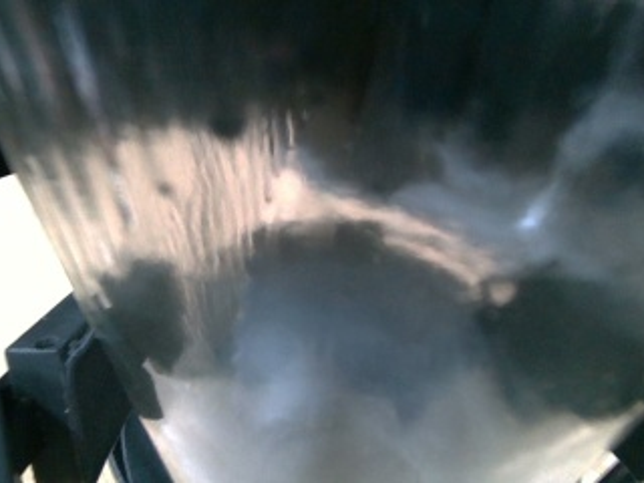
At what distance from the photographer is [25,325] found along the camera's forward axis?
0.280m

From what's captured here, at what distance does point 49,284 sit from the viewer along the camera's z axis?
31.1cm

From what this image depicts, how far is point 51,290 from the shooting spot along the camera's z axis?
0.306 metres

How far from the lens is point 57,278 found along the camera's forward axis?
317mm

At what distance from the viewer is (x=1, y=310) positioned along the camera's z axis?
28.7cm

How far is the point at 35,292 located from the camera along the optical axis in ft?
0.992
